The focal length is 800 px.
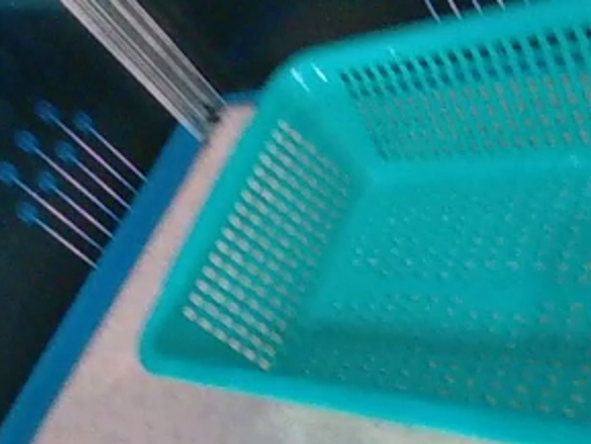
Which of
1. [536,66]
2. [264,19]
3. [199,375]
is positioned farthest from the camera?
[264,19]

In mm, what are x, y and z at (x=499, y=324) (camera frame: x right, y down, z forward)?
(121, 62, 486)

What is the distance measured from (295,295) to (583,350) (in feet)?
0.668

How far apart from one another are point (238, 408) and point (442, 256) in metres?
0.178

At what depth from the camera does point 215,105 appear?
34.79 inches

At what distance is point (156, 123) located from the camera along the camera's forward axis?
0.868m

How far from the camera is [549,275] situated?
1.606 feet

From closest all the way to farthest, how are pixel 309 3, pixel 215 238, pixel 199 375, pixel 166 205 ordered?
pixel 199 375
pixel 215 238
pixel 309 3
pixel 166 205

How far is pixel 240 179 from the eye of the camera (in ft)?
1.840

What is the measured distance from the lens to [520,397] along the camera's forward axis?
449mm

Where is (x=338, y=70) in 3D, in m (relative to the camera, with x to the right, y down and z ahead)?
(0.028, -0.104, 0.579)

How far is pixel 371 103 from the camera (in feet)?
1.919

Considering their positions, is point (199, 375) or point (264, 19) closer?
point (199, 375)

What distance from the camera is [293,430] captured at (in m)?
0.527

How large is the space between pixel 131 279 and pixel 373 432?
0.337 metres

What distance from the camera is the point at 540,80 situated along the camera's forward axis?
507 millimetres

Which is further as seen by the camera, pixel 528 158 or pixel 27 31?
pixel 27 31

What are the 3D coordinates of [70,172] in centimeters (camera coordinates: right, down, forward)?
(-22.5, -4.9, 79.2)

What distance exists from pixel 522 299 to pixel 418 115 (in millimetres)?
155

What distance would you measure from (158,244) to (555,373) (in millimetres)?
421

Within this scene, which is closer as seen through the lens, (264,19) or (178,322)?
(178,322)

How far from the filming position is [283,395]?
41.1 cm

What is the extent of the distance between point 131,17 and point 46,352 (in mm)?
344
